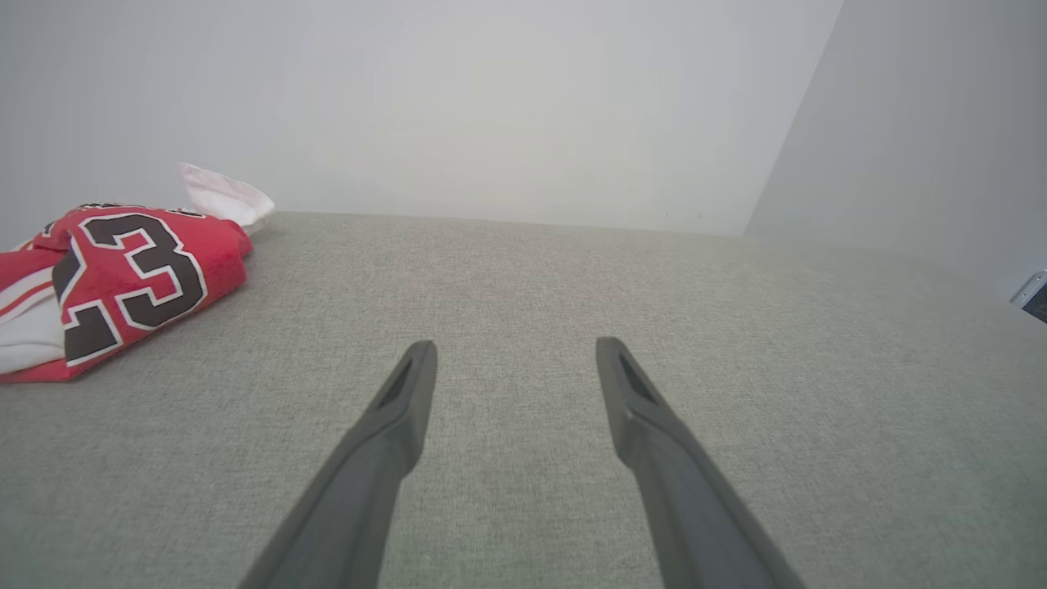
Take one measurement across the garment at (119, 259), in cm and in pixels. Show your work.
Real size: about 8.6 cm
Endpoints: (90, 204), (157, 332)
Size in the image = sqrt((157 - 90)^2 + (332 - 204)^2) = 144 px
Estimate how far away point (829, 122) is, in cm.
68.0
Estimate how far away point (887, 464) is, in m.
0.223
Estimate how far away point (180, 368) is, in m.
0.225
